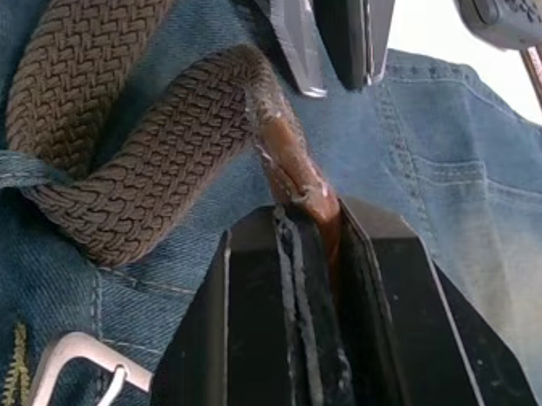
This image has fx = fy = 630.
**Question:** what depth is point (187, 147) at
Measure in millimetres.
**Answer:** Roughly 158 mm.

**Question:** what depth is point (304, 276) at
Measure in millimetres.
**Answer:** Roughly 75 mm.

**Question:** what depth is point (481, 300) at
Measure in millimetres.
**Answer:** Roughly 342 mm.

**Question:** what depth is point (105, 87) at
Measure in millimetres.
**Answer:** Roughly 179 mm.

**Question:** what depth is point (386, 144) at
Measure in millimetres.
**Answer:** Roughly 328 mm.

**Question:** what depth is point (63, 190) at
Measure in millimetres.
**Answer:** Roughly 157 mm.

